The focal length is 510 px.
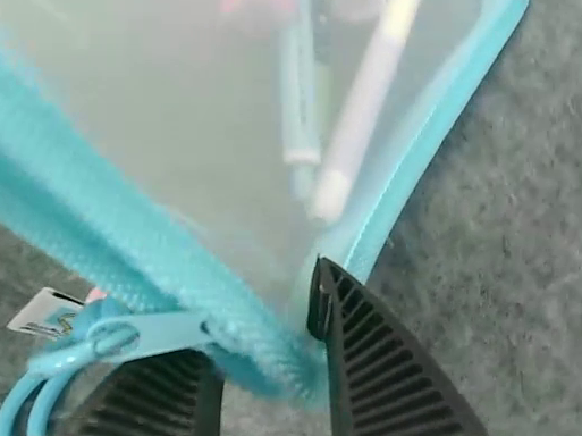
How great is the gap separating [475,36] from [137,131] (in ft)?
0.399

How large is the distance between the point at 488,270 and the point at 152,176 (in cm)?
13.1

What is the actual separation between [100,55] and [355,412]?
0.139m

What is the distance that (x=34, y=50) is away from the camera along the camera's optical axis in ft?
0.536

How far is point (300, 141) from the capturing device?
0.175 m

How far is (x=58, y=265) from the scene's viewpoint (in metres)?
0.184

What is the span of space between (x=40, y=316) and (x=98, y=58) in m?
0.091

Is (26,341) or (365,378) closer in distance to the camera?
(365,378)

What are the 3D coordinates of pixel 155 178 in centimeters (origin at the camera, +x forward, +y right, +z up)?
(16.4, -4.3, 1.2)

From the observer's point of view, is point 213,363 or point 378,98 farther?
point 378,98

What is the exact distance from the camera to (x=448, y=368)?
0.648ft

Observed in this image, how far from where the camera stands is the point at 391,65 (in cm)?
17.9

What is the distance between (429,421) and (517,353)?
14.2 cm

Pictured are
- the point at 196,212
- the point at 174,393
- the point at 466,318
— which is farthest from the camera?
the point at 466,318

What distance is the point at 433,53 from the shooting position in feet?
0.594

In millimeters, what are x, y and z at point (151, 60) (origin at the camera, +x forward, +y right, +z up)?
(170, -46, 52)

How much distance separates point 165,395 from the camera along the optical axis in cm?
8.3

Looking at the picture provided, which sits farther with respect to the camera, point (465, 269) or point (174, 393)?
point (465, 269)

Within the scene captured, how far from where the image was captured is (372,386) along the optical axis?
8.5 centimetres

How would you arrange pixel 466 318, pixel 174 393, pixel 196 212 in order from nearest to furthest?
1. pixel 174 393
2. pixel 196 212
3. pixel 466 318

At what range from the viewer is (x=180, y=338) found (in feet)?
0.300

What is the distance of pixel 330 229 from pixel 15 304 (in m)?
0.112

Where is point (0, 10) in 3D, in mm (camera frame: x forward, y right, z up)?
(164, -92, 66)
